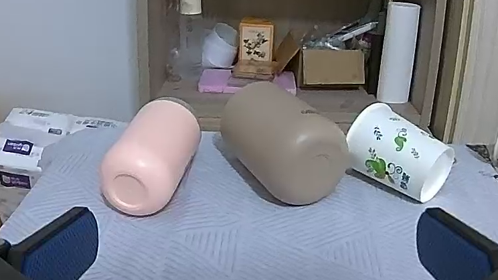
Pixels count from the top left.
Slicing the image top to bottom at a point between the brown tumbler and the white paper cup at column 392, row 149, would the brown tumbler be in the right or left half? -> left
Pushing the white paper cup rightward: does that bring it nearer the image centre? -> no
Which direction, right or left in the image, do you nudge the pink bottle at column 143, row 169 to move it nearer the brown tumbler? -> right
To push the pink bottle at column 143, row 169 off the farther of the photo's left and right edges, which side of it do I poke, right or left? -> left
